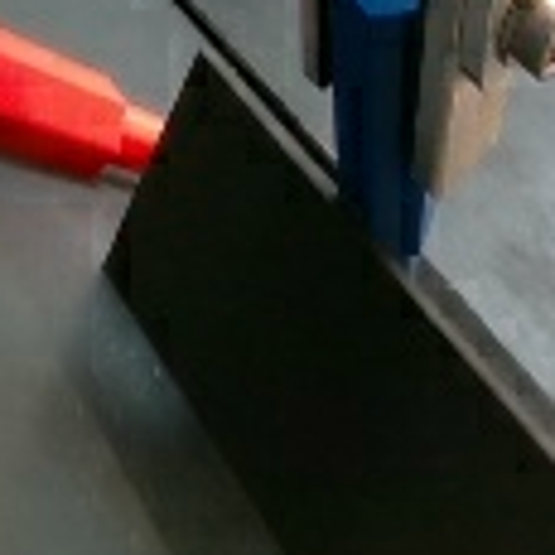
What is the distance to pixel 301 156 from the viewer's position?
0.543 feet

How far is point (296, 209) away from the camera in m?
0.16

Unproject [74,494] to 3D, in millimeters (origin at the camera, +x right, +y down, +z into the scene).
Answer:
(-34, 28, 132)

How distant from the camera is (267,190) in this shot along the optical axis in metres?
0.17

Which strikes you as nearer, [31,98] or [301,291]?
[301,291]

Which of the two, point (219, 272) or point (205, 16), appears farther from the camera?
point (205, 16)

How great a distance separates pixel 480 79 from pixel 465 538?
6.2cm

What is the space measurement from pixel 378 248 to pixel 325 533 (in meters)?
0.04

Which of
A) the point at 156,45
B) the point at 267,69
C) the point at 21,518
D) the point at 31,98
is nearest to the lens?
the point at 21,518

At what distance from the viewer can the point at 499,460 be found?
13.2 cm

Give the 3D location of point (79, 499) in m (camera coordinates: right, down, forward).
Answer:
(-0.033, 0.028, 0.132)

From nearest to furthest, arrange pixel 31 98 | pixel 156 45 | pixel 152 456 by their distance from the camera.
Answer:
1. pixel 152 456
2. pixel 31 98
3. pixel 156 45

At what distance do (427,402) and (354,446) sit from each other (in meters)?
0.02

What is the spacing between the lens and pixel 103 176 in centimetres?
23.6

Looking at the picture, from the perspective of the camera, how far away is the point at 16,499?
0.407 feet

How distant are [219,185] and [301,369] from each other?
3.9cm

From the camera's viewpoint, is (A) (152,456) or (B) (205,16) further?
(B) (205,16)

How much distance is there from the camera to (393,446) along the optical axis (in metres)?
0.14

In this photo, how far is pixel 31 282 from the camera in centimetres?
17.1

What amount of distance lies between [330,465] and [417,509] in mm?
20

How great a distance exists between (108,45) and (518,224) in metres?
0.23

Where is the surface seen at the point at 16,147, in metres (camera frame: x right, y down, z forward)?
(-0.068, -0.026, 0.204)

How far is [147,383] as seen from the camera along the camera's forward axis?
170mm
